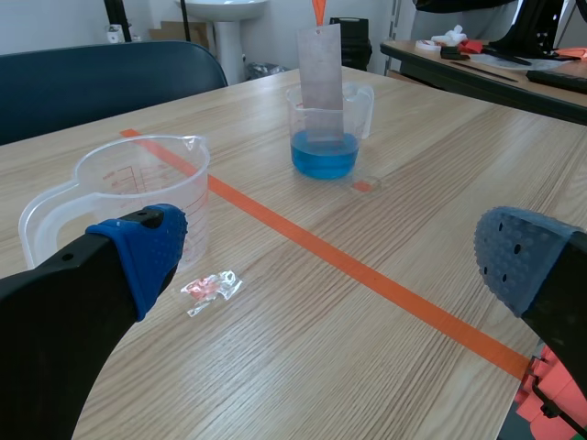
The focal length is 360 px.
### In this picture, how far from the camera is the plate located at x=320, y=81?
38.3 cm

### What distance is the spot at pixel x=440, y=226 from the camera at?
35.8 cm

### Please tell me whether the spot at pixel x=154, y=126 or the spot at pixel x=325, y=315 is farther from the camera.
the spot at pixel x=154, y=126

### What is the distance between the plate located at x=320, y=81 and the spot at pixel x=55, y=215, measured point to point?
28.1 cm

